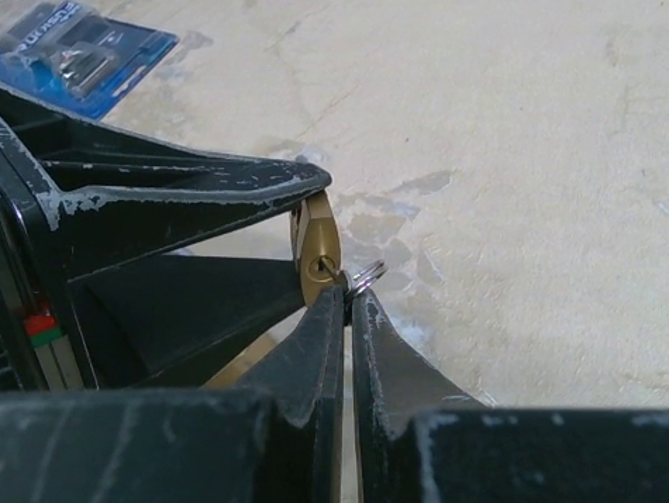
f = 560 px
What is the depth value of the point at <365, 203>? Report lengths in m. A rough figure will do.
0.31 m.
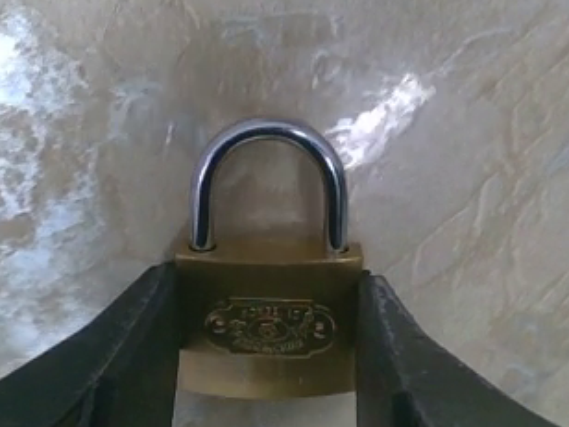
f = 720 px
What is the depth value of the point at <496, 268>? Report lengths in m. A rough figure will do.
0.16 m.
